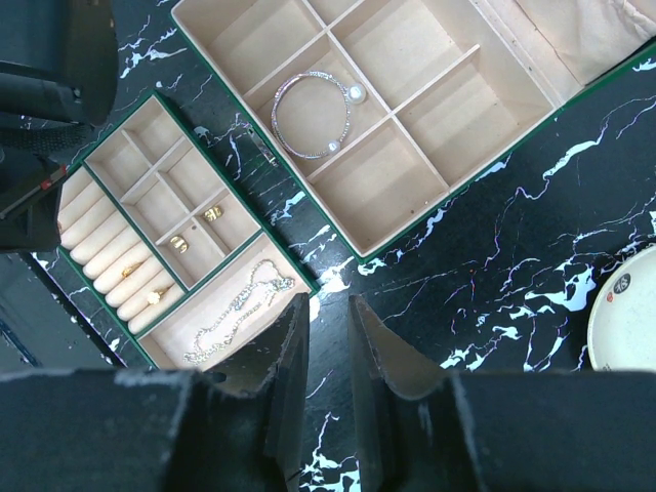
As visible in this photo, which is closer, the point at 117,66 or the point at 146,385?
the point at 146,385

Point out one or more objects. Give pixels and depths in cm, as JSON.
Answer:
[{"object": "single plate", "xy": [625, 318], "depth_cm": 32.2}]

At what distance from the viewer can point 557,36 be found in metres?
0.25

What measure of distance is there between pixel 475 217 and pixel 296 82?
0.604 ft

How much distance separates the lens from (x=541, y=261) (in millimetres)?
329

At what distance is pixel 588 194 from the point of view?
1.055 ft

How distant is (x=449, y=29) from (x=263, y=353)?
12.34 inches

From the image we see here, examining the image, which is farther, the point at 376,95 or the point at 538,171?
the point at 538,171

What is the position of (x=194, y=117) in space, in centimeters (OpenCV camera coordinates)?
(-12.0, -11.6, 34.7)

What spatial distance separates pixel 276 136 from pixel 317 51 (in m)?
0.07

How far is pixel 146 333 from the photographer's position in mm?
341

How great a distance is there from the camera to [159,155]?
1.136 feet

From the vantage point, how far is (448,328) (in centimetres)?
33.9

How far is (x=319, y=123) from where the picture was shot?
33.1 cm

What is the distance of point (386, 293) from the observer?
0.34m

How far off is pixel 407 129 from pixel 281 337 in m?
0.27

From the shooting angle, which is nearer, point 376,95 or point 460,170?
point 376,95

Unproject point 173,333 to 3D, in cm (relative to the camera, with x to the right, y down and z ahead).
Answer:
(-14.2, 7.5, 35.8)
